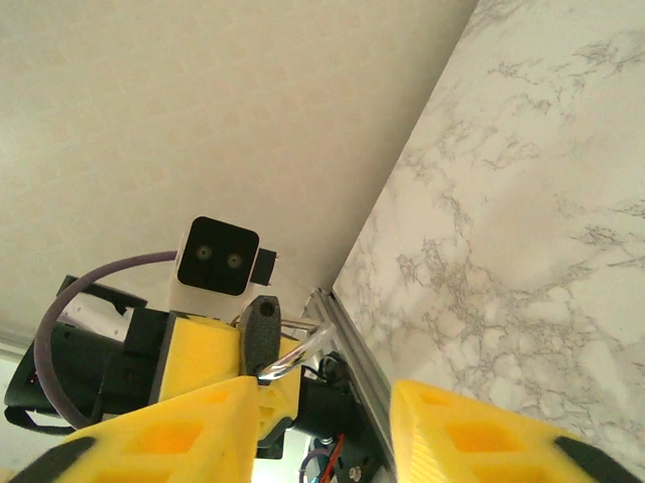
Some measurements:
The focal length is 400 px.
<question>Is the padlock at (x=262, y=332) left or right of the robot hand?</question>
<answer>left</answer>
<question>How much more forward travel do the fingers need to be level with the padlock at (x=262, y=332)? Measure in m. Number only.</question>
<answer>0.044</answer>
